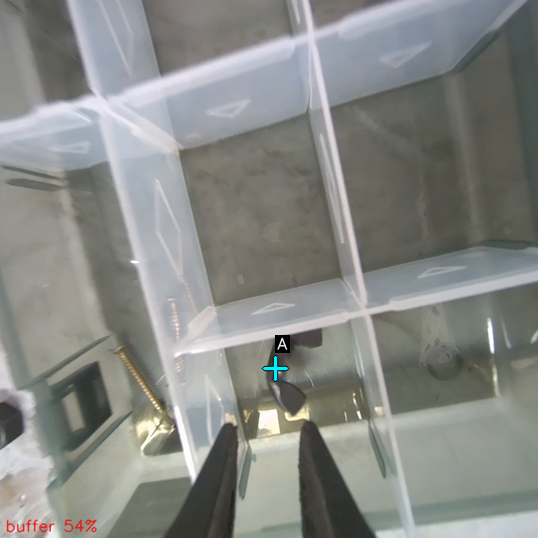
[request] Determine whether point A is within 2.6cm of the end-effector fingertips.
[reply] no
